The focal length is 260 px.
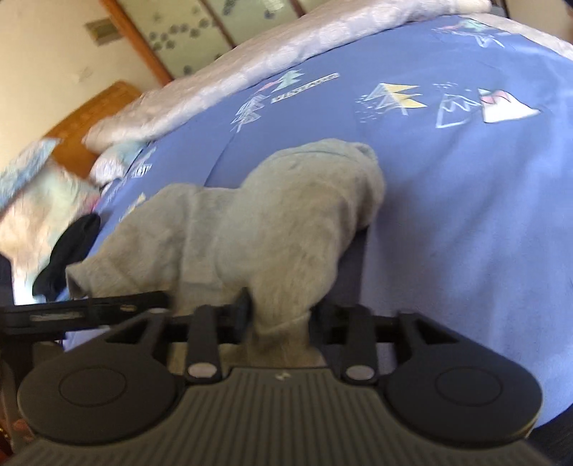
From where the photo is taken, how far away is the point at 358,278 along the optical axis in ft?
0.596

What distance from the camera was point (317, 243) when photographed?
4.78 inches

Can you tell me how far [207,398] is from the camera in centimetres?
4.7

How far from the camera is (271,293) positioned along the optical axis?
0.117 m

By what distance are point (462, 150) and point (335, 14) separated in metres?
0.817

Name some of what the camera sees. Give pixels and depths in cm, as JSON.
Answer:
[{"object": "pants", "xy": [286, 222], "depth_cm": 13.1}, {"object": "wooden headboard", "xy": [89, 118], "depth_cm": 119.8}, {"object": "sheet", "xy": [465, 214], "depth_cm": 16.3}, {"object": "black garment", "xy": [68, 251], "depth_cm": 54.7}]

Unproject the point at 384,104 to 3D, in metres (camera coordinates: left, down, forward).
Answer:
(-0.142, -0.172, 0.320)

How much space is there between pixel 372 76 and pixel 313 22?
0.584 m

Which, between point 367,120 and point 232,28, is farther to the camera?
point 232,28

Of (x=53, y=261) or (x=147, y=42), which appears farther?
(x=147, y=42)

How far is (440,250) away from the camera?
0.524 ft

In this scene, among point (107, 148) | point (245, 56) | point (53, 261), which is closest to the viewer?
point (53, 261)

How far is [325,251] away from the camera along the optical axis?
0.120 meters

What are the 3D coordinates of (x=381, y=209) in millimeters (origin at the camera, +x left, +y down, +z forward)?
(-82, -17, 210)

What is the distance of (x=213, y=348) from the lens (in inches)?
2.62

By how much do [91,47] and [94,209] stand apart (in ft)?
4.948

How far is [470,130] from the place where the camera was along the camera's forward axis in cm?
20.8

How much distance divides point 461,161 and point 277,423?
242 millimetres
